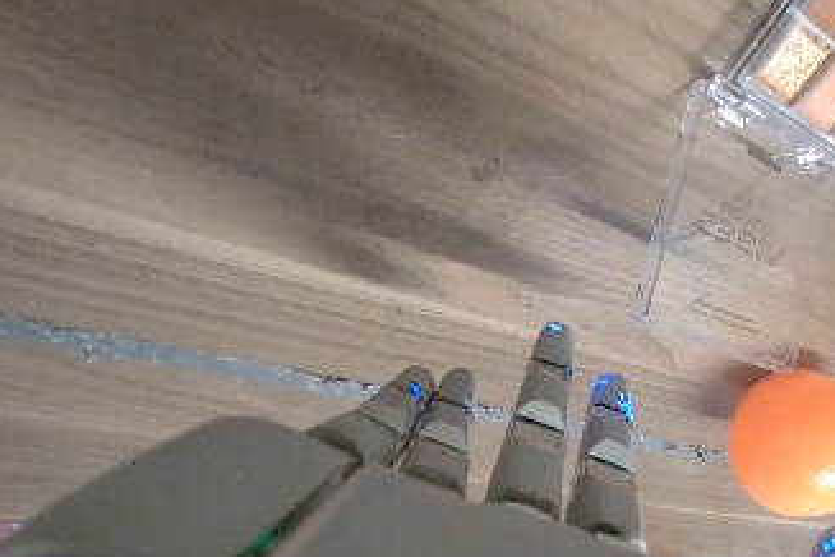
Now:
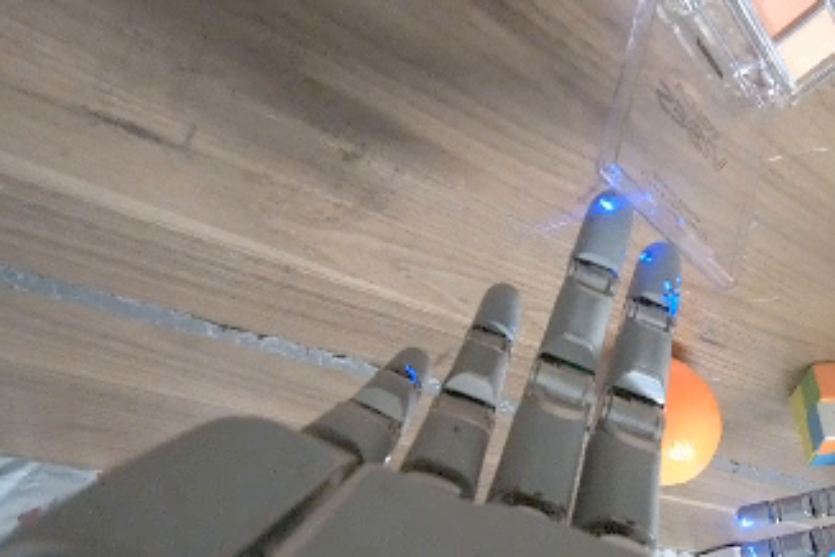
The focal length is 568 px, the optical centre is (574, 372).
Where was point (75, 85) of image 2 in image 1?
[186, 122]
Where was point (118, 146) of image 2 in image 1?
[229, 189]
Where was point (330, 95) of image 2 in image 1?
[467, 103]
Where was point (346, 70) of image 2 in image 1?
[488, 69]
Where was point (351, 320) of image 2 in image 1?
[460, 359]
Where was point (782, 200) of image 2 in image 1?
out of view
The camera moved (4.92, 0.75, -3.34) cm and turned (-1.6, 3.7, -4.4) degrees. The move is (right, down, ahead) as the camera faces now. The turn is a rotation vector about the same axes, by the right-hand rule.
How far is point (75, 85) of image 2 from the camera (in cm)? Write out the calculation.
Same point in image 1: (186, 122)
Lens distortion: small, but non-square pixels can throw off triangulation
Depth by eye ~ 19.4 cm
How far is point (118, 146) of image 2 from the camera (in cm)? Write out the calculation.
Same point in image 1: (229, 189)
Lens distortion: small, but non-square pixels can throw off triangulation
Depth by eye ~ 21.4 cm
